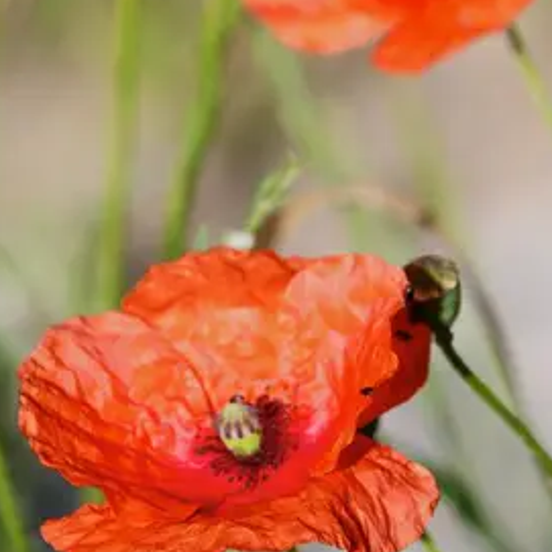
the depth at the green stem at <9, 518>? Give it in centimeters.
approx. 36.3 centimetres
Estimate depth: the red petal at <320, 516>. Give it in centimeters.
approx. 31.5 centimetres
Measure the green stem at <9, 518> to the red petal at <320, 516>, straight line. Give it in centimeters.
approx. 6.4 centimetres
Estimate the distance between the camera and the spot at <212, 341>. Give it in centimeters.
approx. 35.7 centimetres
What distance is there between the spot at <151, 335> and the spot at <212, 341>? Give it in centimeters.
approx. 1.1 centimetres
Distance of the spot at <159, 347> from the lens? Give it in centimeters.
approx. 35.2 centimetres
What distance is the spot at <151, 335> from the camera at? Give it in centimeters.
approx. 35.0 centimetres
